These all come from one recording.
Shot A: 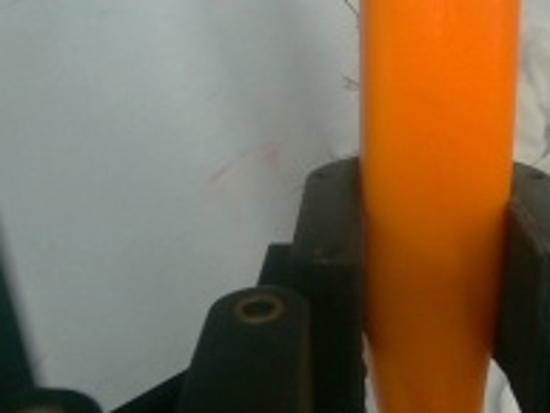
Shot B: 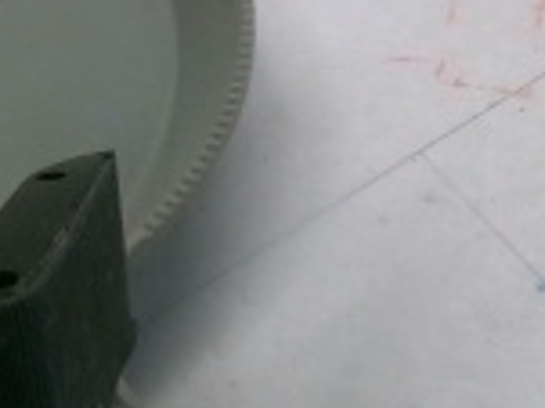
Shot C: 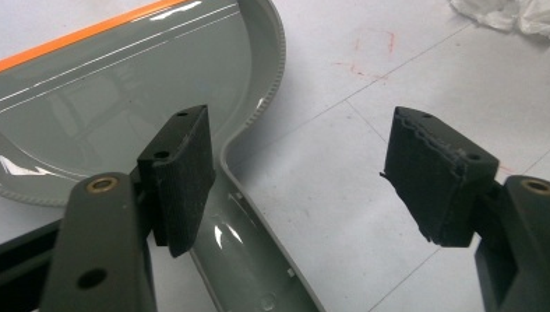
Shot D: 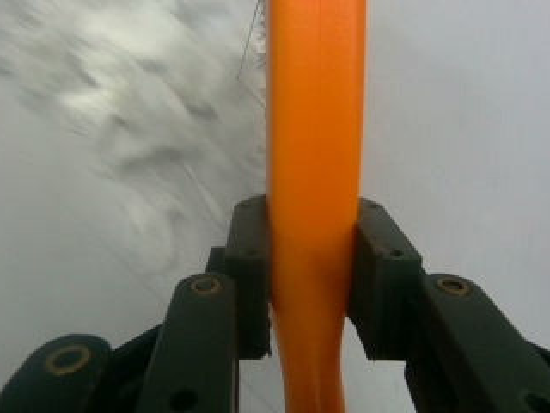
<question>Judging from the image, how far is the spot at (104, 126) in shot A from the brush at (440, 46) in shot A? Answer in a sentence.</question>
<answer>The distance separating the spot at (104, 126) in shot A and the brush at (440, 46) in shot A is roughly 19.7 centimetres.</answer>
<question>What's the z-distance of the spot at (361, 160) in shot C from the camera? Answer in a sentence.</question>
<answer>Seen from the camera, the spot at (361, 160) in shot C lies at a depth of 16.5 centimetres.</answer>
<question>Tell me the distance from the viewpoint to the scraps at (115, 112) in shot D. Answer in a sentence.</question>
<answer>Looking through the camera, the scraps at (115, 112) in shot D is about 20.1 centimetres away.</answer>
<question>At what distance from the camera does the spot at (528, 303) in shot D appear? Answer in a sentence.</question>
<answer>From the lens, the spot at (528, 303) in shot D is about 18.5 centimetres away.</answer>
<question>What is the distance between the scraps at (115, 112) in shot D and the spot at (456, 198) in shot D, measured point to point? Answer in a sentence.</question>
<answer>Going straight from the scraps at (115, 112) in shot D to the spot at (456, 198) in shot D covers 18.7 centimetres.</answer>
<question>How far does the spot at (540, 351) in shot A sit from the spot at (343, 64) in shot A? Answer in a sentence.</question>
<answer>The vector from the spot at (343, 64) in shot A to the spot at (540, 351) in shot A has a length of 18.2 centimetres.</answer>
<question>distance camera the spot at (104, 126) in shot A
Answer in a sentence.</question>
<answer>From the look of it, the spot at (104, 126) in shot A is 25.6 centimetres from the camera.</answer>
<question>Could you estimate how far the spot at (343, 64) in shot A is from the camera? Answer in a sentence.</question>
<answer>Measured from the camera, the spot at (343, 64) in shot A is 24.0 centimetres away.</answer>
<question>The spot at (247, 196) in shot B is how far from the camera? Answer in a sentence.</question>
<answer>The spot at (247, 196) in shot B appears at a camera distance of 18.0 centimetres.</answer>
